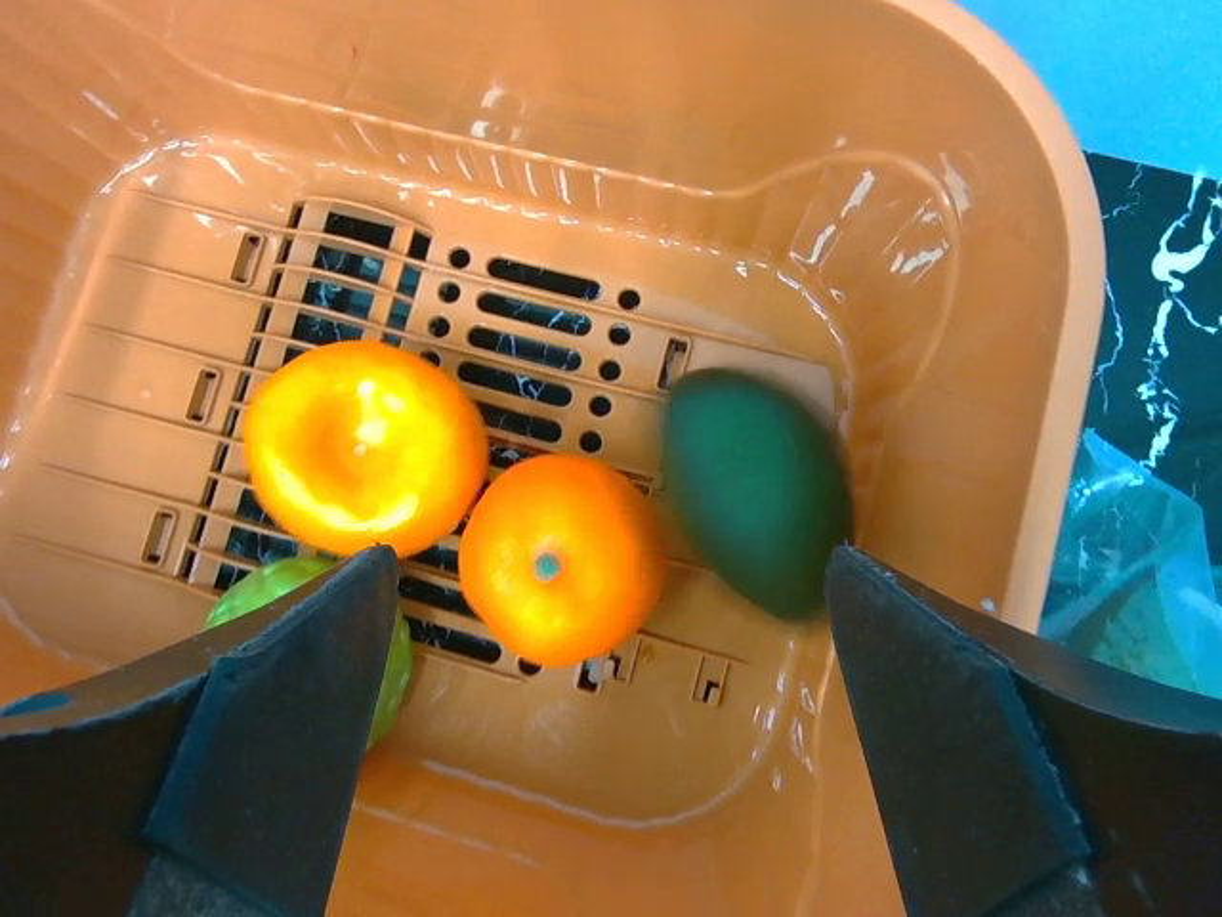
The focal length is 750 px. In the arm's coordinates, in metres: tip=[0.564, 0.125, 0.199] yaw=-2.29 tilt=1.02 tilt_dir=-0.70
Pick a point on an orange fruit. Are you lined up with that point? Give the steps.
Orange fruit: pixel (562, 553)
Spot straight below the gripper: (626, 571)
Gap right in the image: about -0.022 m
Gap up in the image: about 0.006 m
Image right, in the arm's axes = (cos(yaw), sin(yaw)) = (cos(-2.29), sin(-2.29)) = (-0.659, -0.752)
Image up, in the arm's axes = (-sin(yaw), cos(yaw)) = (0.752, -0.659)
Move = gap right * image right + gap up * image up = -0.022 * (-0.659, -0.752) + 0.006 * (0.752, -0.659) = (0.019, 0.013) m
Target = tip + move = (0.564, 0.125) + (0.019, 0.013) = (0.583, 0.138) m
Distance to move = sqrt(0.019^2 + 0.013^2) = 0.023 m
Lined up (within 0.02 m)? 0.023 >= 0.02, so no
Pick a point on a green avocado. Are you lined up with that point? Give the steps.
Green avocado: pixel (757, 482)
Spot straight below the gripper: (626, 571)
Gap right in the image: about 0.044 m
Gap up in the image: about 0.030 m
Image right, in the arm's axes = (cos(yaw), sin(yaw)) = (cos(-2.29), sin(-2.29)) = (-0.659, -0.752)
Image up, in the arm's axes = (-sin(yaw), cos(yaw)) = (0.752, -0.659)
Move = gap right * image right + gap up * image up = 0.044 * (-0.659, -0.752) + 0.030 * (0.752, -0.659) = (-0.006, -0.053) m
Target = tip + move = (0.564, 0.125) + (-0.006, -0.053) = (0.558, 0.072) m
Distance to move = sqrt((-0.006)^2 + (-0.053)^2) = 0.053 m
Lined up (within 0.02 m)? 0.053 >= 0.02, so no
